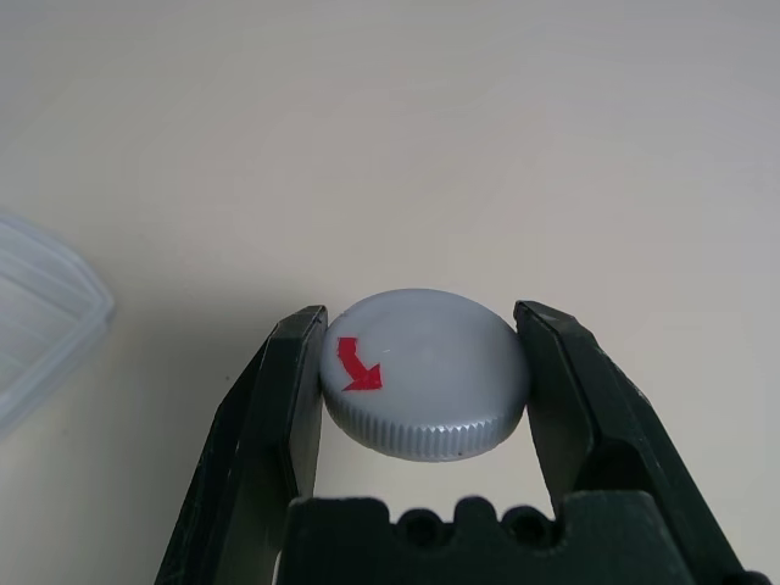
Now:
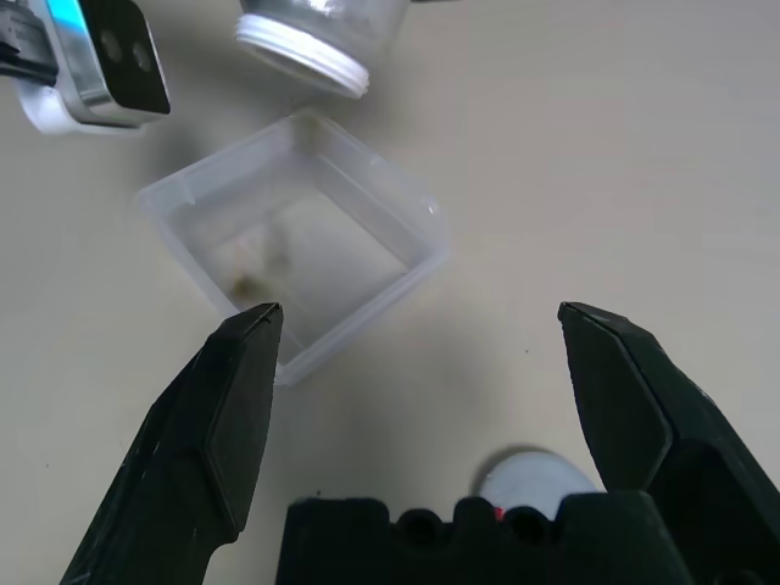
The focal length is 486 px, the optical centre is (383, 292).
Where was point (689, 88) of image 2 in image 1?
[363, 81]
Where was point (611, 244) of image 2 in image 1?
[300, 248]
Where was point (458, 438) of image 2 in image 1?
[158, 493]
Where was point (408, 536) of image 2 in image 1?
on the gripper
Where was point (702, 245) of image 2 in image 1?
[381, 232]
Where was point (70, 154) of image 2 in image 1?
out of view
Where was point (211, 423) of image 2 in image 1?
on the gripper
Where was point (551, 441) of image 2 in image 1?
hidden
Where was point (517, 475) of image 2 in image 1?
hidden
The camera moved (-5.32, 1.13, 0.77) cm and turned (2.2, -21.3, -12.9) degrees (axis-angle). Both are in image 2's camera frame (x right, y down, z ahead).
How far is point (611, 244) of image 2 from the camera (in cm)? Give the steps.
In image 1: (300, 248)
Lens distortion: small
Without the rotation = (300, 248) rotated by (-2.2, 21.3, 12.9) degrees = (491, 270)
Disparity in x = 491 − 611 = -120 px
Pixels from centre = 491 − 383 = 108 px
Depth = (focal length × move right − pixels from centre × move ahead) ÷ disparity = (486 × (-5.32) − 108 × 0.77) ÷ (-120) = (-2585.52 − 83.16) ÷ (-120) = -2668.68 ÷ (-120) = 22.2 cm
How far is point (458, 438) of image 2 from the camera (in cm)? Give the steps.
In image 1: (158, 493)
Lens distortion: small
Without the rotation = (158, 493) rotated by (-2.2, 21.3, 12.9) degrees = (314, 461)
Disparity in x = 314 − 458 = -144 px
Pixels from centre = 314 − 383 = -69 px
Depth = (focal length × move right − pixels from centre × move ahead) ÷ disparity = (486 × (-5.32) − (-69) × 0.77) ÷ (-144) = (-2585.52 − (-53.13)) ÷ (-144) = -2532.39 ÷ (-144) = 17.6 cm
